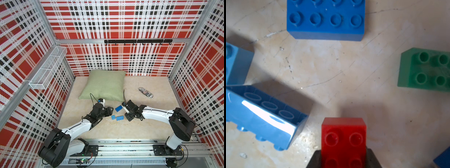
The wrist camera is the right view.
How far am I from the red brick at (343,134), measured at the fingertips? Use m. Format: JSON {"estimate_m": 0.025}
